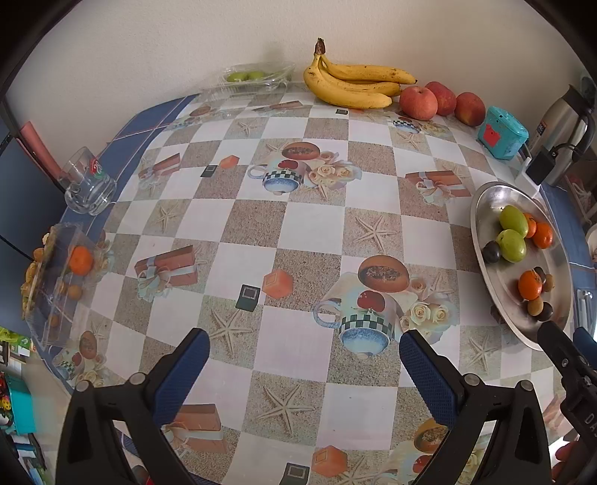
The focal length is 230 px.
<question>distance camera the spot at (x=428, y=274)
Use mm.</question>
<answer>212</answer>
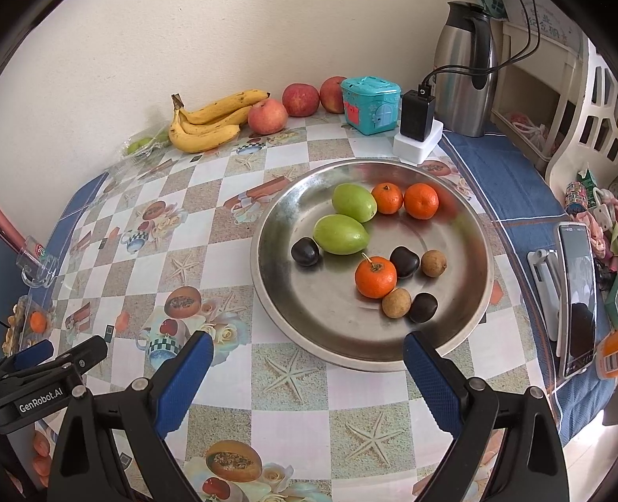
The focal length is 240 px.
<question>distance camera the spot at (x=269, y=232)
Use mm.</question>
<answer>242</answer>
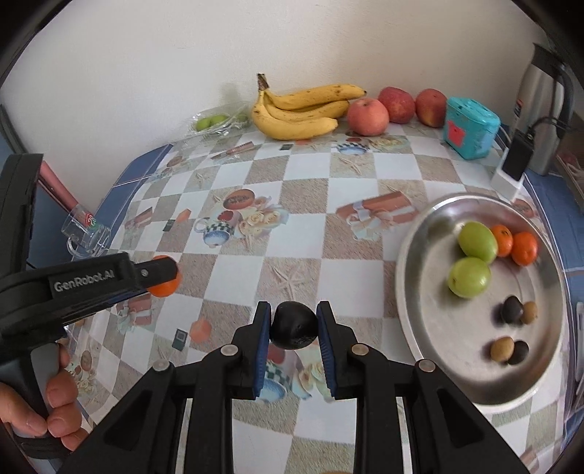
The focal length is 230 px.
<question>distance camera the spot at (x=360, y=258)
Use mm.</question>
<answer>227</answer>
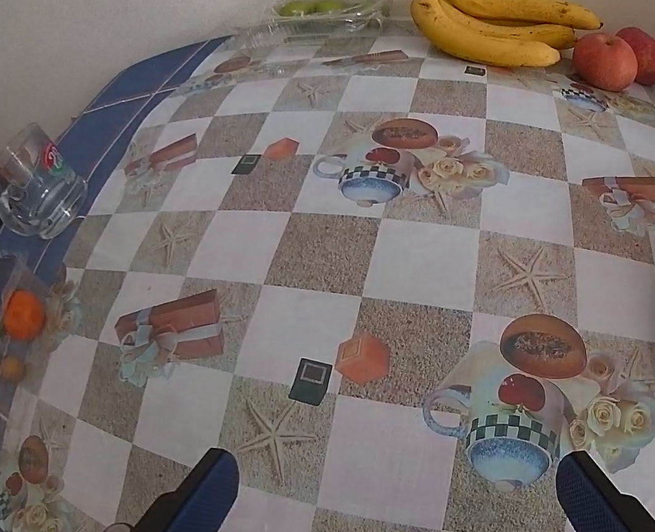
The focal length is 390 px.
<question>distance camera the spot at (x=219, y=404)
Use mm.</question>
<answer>212</answer>
